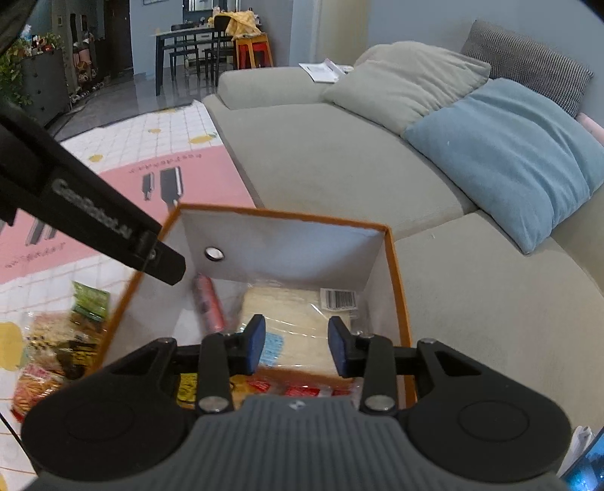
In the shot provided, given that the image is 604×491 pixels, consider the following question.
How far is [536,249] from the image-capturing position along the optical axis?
0.391 metres

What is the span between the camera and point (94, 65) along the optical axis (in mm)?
2987

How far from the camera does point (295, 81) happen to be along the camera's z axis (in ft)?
3.014

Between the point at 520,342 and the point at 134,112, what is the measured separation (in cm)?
299.4

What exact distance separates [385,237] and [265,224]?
0.113 metres

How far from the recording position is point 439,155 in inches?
21.20

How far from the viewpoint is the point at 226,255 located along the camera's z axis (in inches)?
11.86

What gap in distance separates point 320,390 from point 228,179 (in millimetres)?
399

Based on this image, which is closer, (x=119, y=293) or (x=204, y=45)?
(x=119, y=293)

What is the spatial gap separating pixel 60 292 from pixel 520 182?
2.554ft

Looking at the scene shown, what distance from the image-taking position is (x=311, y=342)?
0.247 meters

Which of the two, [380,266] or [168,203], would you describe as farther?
[168,203]

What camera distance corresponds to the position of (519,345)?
26.9 centimetres

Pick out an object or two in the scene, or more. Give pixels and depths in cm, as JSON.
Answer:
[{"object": "bread", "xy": [298, 310], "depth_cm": 27.3}, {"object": "sausage", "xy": [207, 302], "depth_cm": 28.4}]

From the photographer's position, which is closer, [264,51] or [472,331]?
[472,331]

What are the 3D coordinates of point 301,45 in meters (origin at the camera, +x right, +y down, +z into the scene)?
(0.031, -1.796, 1.931)

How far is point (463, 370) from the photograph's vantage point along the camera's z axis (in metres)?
0.068

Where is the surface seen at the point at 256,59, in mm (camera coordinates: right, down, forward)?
(-394, -1856, 2184)
